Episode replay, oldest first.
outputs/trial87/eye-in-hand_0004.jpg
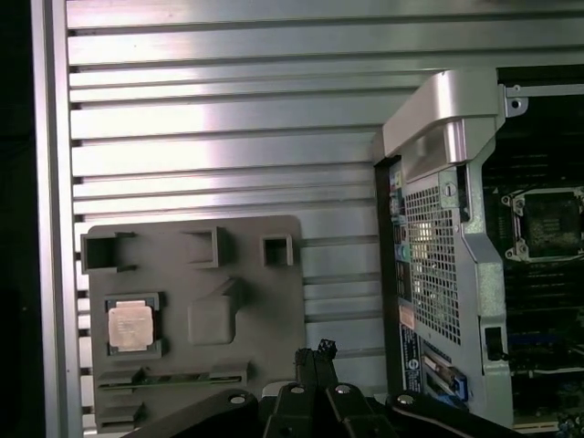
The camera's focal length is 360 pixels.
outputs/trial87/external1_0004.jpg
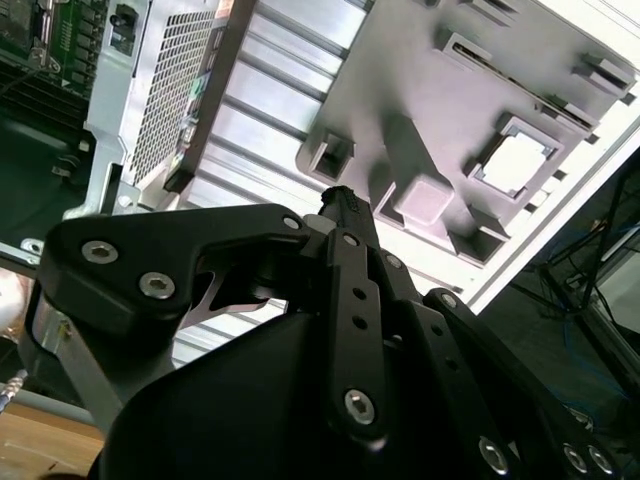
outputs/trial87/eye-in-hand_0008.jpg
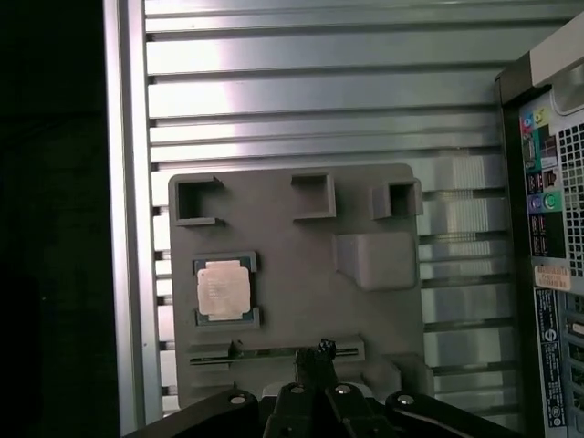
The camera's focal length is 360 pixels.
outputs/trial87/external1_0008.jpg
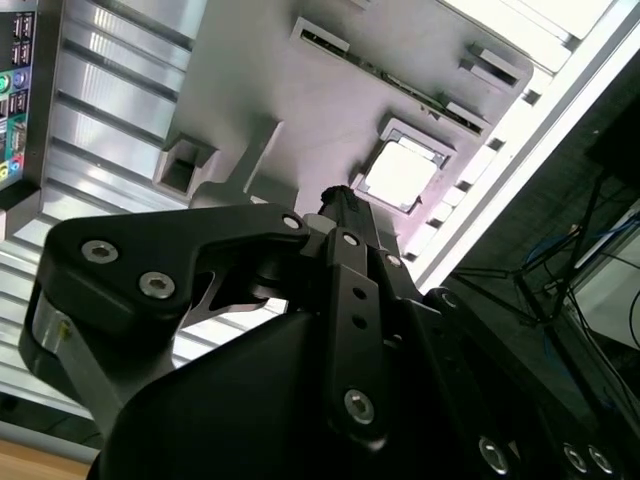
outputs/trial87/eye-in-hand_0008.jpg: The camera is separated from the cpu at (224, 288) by 30.0 cm.
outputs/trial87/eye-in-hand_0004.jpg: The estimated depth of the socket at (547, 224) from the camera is 36.9 cm.
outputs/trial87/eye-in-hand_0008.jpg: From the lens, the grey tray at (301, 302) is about 31.7 cm away.
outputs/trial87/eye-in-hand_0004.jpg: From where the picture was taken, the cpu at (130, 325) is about 35.4 cm away.
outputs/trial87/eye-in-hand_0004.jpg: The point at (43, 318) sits 37.3 cm from the camera.
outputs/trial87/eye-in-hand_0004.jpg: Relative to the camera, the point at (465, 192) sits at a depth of 23.4 cm.
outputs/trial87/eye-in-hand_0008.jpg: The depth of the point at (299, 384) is 12.1 cm.
